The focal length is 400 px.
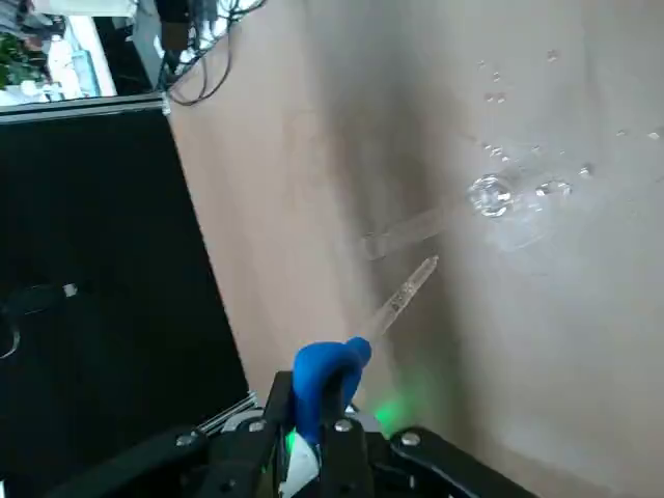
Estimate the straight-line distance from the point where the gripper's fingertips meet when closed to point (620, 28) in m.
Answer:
0.466

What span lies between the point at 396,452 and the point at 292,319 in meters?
1.044

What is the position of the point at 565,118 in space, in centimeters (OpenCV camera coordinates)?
(26.5, -15.1, 45.4)

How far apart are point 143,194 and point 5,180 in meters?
0.362

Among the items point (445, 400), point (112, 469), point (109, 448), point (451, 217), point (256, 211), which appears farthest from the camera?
point (109, 448)

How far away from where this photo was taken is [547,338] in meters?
0.555

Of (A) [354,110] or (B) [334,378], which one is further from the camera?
(A) [354,110]

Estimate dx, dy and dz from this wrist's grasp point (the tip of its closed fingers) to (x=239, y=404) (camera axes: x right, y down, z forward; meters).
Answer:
(-0.362, 0.548, 1.418)

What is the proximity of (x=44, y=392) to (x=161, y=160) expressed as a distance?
80.5 cm

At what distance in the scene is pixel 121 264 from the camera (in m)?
1.308

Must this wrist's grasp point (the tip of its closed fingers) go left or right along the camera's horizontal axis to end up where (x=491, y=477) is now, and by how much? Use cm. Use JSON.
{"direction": "right", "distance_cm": 4.3}

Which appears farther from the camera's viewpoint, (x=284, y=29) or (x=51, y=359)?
(x=51, y=359)

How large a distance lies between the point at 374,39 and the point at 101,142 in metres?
1.028

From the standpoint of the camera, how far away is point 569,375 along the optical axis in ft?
1.791

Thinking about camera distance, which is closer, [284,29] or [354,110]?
[354,110]

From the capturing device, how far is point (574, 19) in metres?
0.420

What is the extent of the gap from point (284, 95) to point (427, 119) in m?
0.371

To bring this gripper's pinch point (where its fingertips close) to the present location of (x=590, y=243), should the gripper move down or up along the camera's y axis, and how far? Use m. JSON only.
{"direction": "up", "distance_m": 0.064}

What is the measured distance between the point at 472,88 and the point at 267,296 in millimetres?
855

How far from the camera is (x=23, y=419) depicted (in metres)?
1.153

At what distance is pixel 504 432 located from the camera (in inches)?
26.07

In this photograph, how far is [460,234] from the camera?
2.013 feet

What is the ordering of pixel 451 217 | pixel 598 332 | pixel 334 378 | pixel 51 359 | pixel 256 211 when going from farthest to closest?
pixel 51 359
pixel 256 211
pixel 451 217
pixel 598 332
pixel 334 378

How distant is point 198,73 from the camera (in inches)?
43.64

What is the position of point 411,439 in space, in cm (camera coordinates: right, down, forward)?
(2.0, 4.7, 10.0)

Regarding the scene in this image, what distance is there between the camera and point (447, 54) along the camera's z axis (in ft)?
1.769

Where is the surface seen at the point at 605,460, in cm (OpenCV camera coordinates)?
(37.1, 28.6, 54.4)
